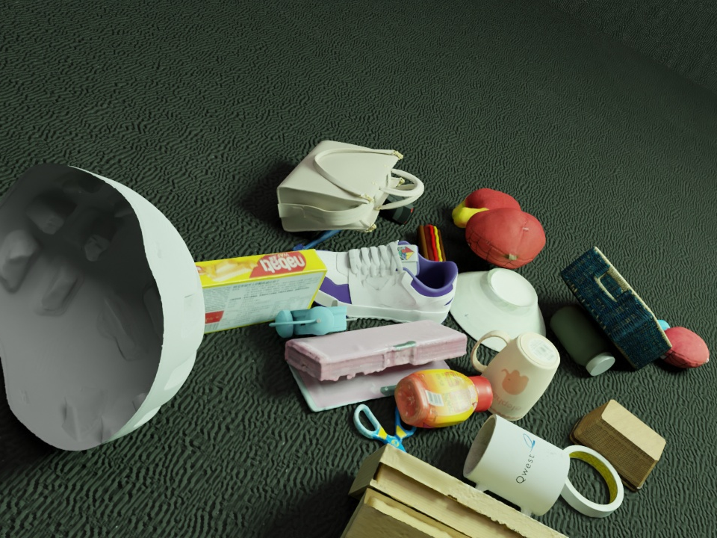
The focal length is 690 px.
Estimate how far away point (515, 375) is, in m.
0.886
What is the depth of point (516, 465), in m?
0.771
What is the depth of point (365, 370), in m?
0.850
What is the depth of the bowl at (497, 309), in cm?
106.9
